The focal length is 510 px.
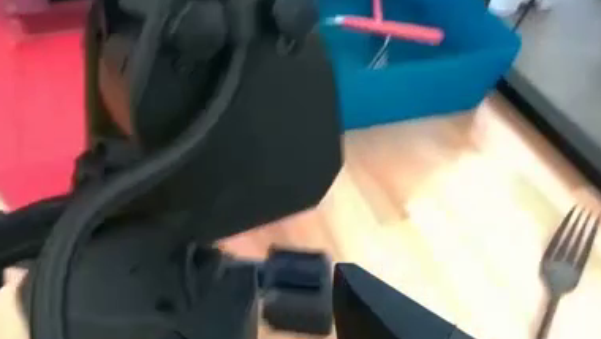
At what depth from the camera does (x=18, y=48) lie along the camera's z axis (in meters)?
0.464

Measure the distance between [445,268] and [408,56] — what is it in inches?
9.61

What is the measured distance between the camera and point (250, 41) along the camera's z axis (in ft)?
0.466

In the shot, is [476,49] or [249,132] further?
[476,49]

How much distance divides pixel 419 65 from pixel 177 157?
306mm

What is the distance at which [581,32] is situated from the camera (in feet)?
7.469

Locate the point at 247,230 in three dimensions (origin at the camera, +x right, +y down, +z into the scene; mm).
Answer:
(-18, 20, 167)

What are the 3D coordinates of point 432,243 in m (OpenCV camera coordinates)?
(0.093, 0.053, 0.370)

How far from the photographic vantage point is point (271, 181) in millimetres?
161

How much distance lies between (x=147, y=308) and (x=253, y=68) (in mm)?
88

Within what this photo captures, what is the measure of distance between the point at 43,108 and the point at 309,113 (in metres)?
0.342

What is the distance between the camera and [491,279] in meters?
0.355

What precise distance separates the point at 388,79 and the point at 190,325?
0.356 m

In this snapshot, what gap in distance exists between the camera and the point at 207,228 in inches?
6.42

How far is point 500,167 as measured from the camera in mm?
433

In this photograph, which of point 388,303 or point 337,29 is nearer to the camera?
point 388,303

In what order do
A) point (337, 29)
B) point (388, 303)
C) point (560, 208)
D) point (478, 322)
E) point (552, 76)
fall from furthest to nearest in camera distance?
point (552, 76) > point (337, 29) > point (560, 208) > point (478, 322) > point (388, 303)

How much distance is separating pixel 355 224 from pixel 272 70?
0.241 m

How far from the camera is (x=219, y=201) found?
15.8 cm

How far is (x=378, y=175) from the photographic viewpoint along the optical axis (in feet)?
1.349

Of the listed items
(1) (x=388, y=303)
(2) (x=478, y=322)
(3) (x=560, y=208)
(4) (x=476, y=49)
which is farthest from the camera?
(4) (x=476, y=49)

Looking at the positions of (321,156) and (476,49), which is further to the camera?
(476,49)

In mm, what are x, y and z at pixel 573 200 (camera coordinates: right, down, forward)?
(211, 25, 417)
